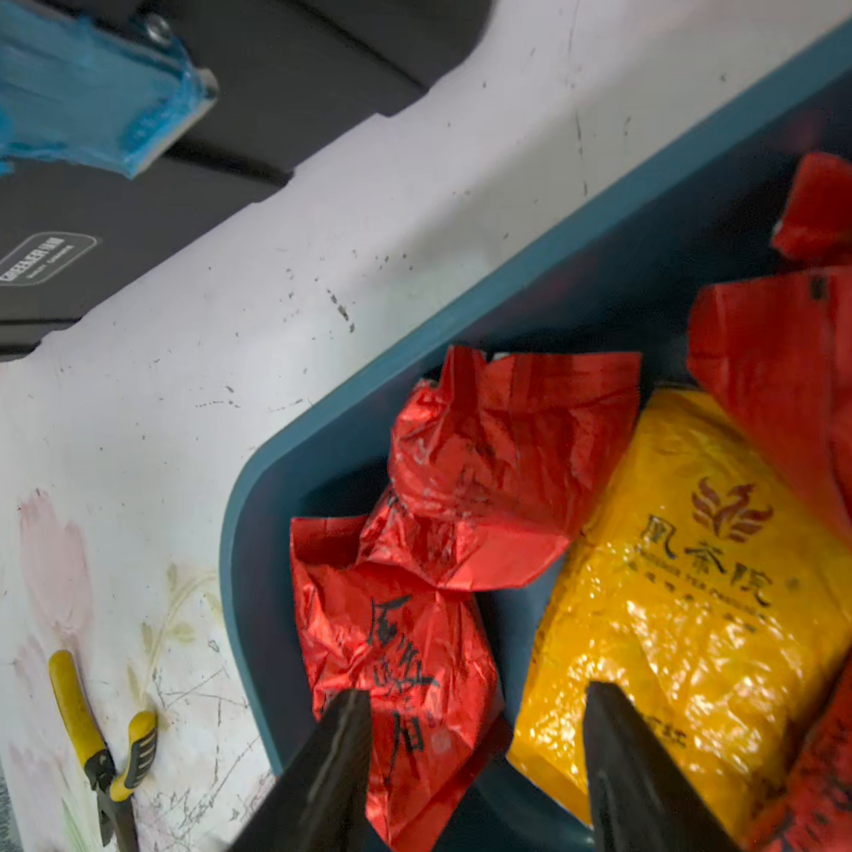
**Question:** Where does the red tea bag at column 392, row 637 sit, left or right, with respect to the gripper? Use a full sentence.
**Answer:** To grasp the red tea bag at column 392, row 637, the jaws have to slide left.

